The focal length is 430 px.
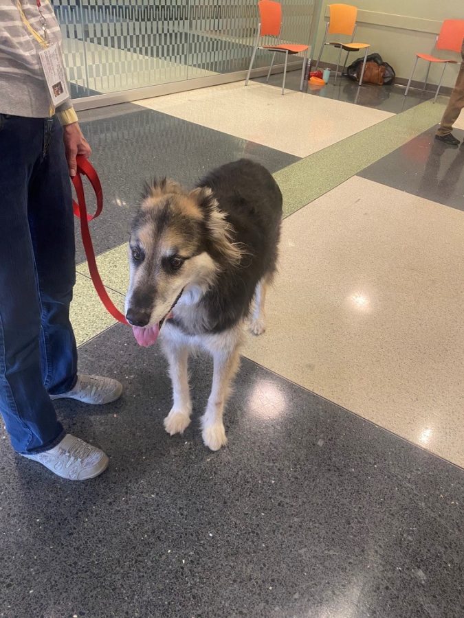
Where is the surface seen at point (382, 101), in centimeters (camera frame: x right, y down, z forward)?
(225, -310, 641)

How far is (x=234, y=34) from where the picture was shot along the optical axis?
20.0ft

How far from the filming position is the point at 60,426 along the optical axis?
1464mm

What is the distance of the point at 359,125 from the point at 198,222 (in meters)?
4.74

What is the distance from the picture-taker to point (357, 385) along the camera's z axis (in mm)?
1931

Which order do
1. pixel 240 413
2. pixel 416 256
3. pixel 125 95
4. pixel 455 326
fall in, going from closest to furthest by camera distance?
pixel 240 413 → pixel 455 326 → pixel 416 256 → pixel 125 95

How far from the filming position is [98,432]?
1.61 m

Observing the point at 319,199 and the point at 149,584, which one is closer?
the point at 149,584

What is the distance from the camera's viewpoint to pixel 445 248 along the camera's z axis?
3041mm

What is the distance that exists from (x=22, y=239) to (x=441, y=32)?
792 centimetres

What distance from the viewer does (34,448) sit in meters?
1.40

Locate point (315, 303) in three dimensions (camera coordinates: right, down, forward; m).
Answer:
(0.47, -0.03, 2.39)

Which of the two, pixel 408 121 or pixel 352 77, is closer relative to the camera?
pixel 408 121

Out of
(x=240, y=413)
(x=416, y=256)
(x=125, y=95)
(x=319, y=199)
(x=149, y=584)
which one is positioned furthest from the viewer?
(x=125, y=95)

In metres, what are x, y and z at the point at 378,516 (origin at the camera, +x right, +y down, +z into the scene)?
(0.49, 0.70, 1.44)

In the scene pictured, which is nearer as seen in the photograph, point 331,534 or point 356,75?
point 331,534

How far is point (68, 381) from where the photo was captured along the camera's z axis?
164 centimetres

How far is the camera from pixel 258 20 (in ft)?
21.2

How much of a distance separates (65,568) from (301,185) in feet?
10.6

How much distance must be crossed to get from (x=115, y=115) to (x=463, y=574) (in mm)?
4826

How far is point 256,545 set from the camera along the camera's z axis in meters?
1.33

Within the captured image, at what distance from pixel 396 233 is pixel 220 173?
5.99 ft

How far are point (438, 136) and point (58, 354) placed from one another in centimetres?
522
